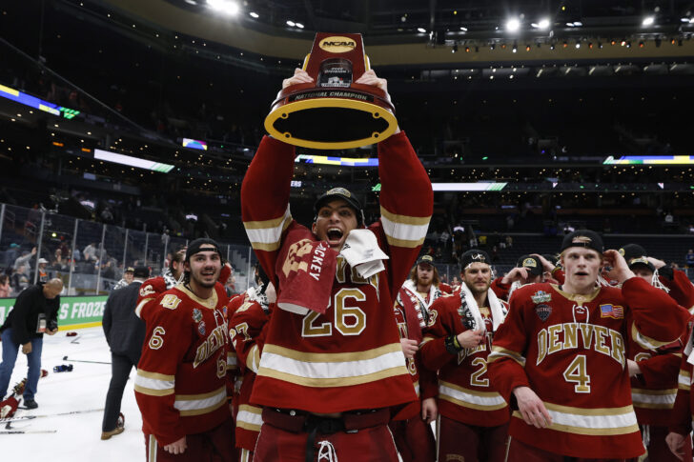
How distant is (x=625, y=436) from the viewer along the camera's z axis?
2334 millimetres

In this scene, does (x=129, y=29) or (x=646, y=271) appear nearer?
(x=646, y=271)

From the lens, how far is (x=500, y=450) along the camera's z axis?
3342mm

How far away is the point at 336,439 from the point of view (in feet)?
5.56

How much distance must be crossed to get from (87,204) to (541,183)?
84.7 ft

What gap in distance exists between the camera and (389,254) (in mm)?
2076

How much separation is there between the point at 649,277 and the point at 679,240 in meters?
26.7

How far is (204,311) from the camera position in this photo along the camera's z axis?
10.3ft

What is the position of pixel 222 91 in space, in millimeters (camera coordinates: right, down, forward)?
(-8501, -9511, 31203)

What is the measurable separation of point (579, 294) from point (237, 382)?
248 centimetres

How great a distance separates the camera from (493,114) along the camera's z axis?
32094mm

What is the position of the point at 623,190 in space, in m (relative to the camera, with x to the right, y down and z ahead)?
(16.92, -2.51, 27.91)

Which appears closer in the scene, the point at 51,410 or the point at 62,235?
the point at 51,410

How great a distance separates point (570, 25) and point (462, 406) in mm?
20177

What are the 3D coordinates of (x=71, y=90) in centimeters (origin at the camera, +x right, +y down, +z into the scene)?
(-1308, -671, 2172)

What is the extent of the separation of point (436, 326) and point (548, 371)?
123 cm

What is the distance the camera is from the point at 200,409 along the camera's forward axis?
9.67 feet

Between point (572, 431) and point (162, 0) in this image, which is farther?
point (162, 0)

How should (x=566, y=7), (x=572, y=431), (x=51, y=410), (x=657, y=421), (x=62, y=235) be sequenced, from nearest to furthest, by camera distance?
(x=572, y=431), (x=657, y=421), (x=51, y=410), (x=62, y=235), (x=566, y=7)

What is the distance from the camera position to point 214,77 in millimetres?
29406

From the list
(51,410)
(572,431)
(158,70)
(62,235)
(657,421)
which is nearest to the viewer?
(572,431)

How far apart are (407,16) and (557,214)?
1586 centimetres

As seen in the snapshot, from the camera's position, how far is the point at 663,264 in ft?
10.6
